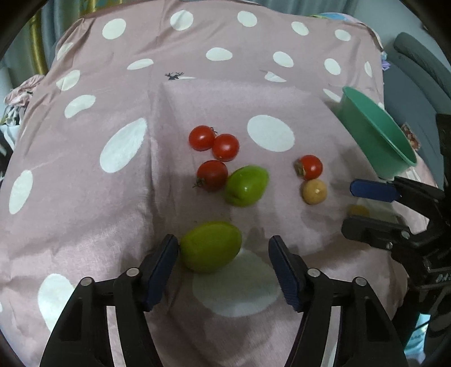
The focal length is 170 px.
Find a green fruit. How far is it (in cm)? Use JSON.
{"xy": [212, 245], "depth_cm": 11.1}
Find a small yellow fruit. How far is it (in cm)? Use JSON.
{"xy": [313, 190], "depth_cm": 15.7}
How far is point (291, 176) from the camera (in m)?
0.19
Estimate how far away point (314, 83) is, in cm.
36.8
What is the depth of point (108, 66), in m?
0.28
